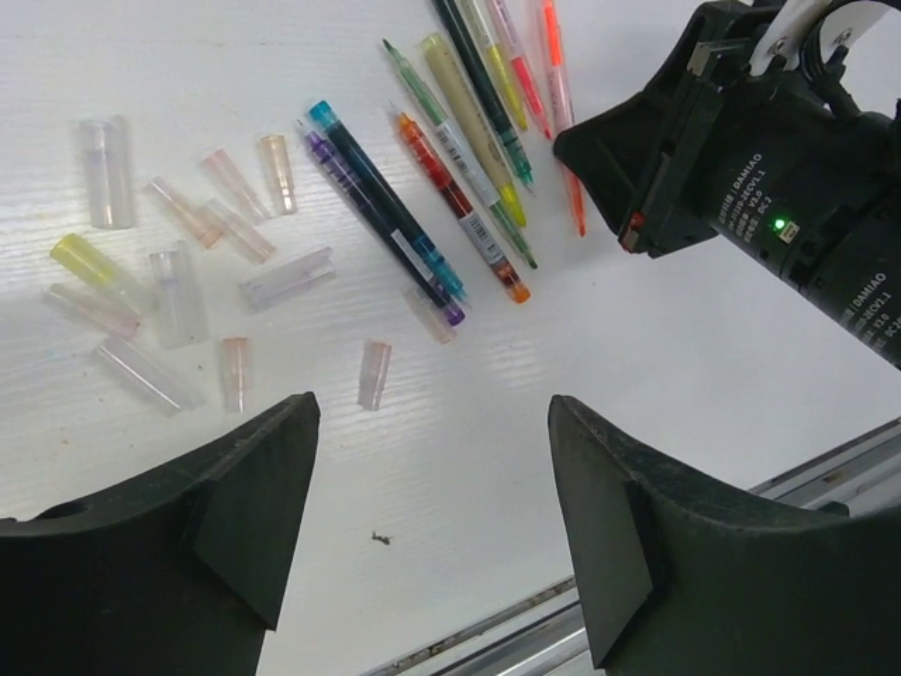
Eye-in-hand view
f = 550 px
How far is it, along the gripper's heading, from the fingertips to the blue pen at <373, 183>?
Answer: 13.9 centimeters more.
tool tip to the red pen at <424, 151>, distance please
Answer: 16.2 centimeters from the fingertips.
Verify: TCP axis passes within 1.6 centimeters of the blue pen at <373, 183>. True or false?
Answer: False
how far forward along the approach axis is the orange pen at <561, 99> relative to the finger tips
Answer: Still 21.4 centimeters.
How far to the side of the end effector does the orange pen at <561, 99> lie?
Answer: 6.5 centimeters right to line up with the orange pen at <561, 99>.
